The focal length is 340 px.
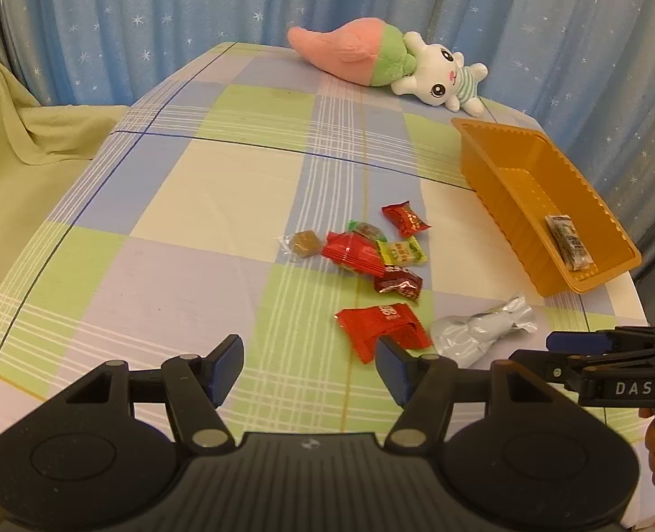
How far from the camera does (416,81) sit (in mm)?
524

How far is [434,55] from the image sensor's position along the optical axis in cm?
49.4

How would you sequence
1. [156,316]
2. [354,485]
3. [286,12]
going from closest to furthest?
[354,485]
[156,316]
[286,12]

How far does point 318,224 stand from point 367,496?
298mm

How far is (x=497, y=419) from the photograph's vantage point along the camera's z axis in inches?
2.47

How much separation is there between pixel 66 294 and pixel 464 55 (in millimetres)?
940

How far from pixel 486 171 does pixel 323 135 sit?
217mm

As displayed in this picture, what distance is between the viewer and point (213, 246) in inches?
11.66

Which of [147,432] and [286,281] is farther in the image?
[286,281]

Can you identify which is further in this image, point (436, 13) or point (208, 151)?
point (436, 13)

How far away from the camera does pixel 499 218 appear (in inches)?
14.57

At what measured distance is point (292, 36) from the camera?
21.90 inches

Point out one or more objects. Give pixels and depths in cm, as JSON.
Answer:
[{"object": "flat red packet", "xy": [382, 326], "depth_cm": 24.8}]

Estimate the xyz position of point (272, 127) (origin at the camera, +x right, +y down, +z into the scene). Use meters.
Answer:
(-0.073, -0.188, 0.427)

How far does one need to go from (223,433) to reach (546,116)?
1088mm

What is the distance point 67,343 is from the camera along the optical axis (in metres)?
0.21

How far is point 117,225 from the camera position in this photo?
289 mm

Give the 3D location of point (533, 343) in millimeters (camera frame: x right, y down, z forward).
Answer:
(207, 78, 287)
